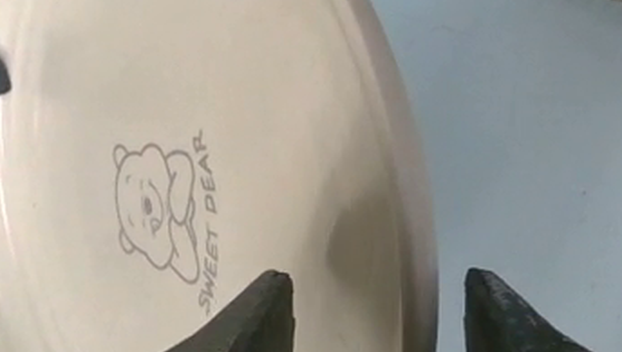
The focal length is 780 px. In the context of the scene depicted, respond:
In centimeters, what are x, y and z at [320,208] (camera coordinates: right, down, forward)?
(0.2, 0.7, 15.6)

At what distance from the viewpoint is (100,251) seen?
22.5 centimetres

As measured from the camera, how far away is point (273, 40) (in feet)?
0.519

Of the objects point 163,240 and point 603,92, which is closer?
point 163,240

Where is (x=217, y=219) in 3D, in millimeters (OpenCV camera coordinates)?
(-21, 10, 185)

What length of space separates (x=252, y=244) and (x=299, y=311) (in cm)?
2.0

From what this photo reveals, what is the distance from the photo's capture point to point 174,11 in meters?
0.184

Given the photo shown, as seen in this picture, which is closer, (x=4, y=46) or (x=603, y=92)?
(x=4, y=46)

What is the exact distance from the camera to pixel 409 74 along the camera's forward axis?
1.790ft

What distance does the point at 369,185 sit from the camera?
140 millimetres

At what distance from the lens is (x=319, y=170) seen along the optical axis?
0.155 m

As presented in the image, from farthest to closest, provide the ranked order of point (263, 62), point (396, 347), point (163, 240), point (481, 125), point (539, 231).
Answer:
point (481, 125) → point (539, 231) → point (163, 240) → point (263, 62) → point (396, 347)

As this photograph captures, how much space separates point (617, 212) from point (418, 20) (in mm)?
201

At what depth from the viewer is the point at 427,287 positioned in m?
0.119

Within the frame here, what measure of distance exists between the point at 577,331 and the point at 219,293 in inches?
12.31

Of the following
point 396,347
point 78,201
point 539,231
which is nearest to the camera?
point 396,347

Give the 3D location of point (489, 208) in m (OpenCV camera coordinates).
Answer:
(0.114, 0.021, 0.487)

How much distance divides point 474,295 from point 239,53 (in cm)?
7.4

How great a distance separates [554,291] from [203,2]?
342 mm

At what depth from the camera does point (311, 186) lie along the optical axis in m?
0.157

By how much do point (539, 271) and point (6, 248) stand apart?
0.315 m

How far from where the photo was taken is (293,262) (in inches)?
6.53

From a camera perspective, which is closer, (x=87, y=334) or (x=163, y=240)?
(x=163, y=240)
